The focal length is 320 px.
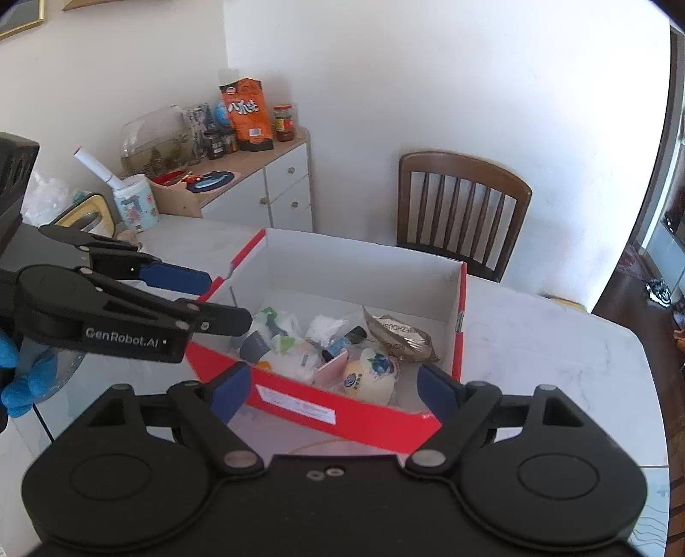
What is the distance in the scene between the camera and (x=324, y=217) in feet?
4.38

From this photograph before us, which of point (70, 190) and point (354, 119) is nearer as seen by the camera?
point (70, 190)

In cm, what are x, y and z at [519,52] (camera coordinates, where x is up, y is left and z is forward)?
(72.8, -55.5, 63.8)

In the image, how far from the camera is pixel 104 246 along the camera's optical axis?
0.574 feet

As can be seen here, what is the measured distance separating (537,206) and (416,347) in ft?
3.05

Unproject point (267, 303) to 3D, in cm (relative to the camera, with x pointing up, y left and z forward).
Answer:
(-1.6, 10.4, 48.1)

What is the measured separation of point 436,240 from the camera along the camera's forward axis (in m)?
1.15

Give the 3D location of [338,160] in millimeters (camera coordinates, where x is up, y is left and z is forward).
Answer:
(502, -8, 1141)

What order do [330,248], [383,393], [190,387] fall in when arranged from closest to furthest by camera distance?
[190,387]
[383,393]
[330,248]

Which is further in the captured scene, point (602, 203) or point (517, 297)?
point (602, 203)

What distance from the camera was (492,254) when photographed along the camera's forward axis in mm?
1039

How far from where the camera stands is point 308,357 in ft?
1.22

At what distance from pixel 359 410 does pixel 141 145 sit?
0.92m

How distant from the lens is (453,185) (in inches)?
39.45

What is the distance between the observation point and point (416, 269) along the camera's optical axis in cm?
39.8

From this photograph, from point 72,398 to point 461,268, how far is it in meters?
0.58

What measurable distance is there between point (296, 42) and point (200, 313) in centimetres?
114.5

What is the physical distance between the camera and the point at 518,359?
0.38 meters

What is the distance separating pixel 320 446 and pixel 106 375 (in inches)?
13.18

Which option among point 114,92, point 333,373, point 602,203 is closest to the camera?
point 333,373

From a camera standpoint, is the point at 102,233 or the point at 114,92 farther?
the point at 114,92

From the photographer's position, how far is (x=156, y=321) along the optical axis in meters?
0.12

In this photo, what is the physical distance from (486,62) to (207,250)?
95.7 centimetres
